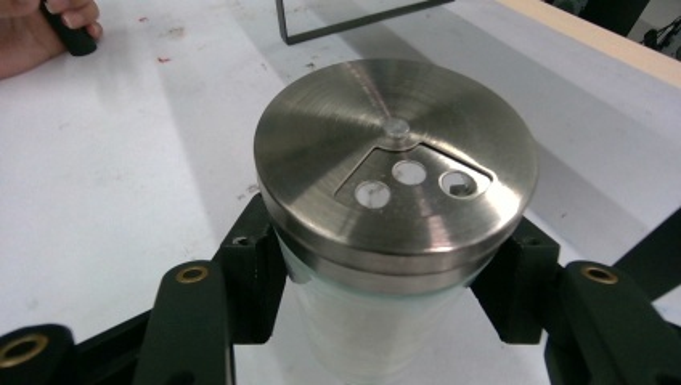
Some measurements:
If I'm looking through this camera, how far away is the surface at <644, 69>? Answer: 30.4 cm
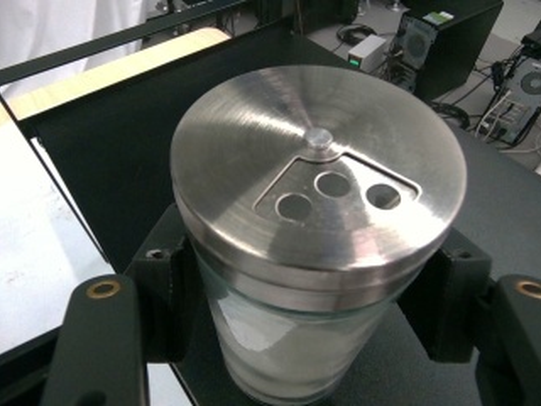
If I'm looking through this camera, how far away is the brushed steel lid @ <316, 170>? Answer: 4.9 cm
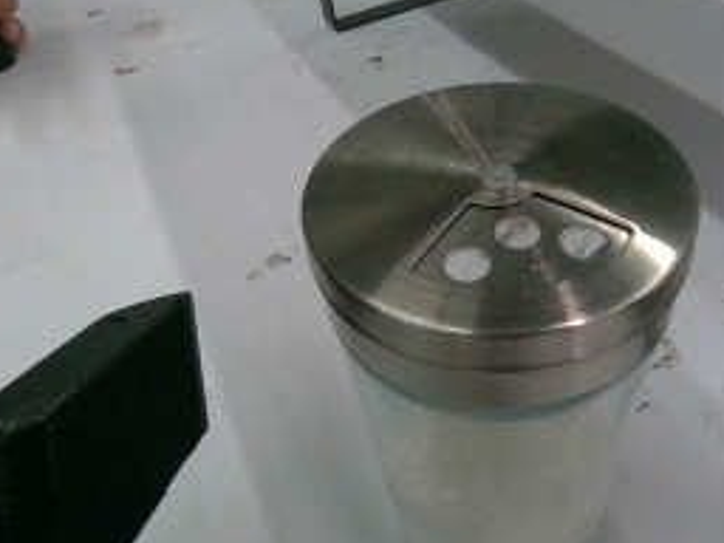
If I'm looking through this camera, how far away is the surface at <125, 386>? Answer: 7.8 cm
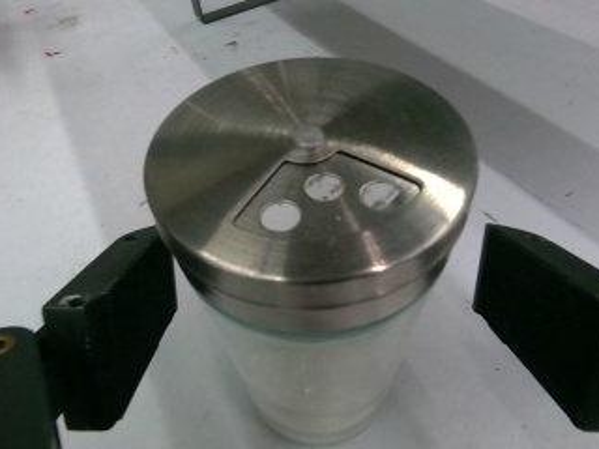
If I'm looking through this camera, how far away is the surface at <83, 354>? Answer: 6.1 cm
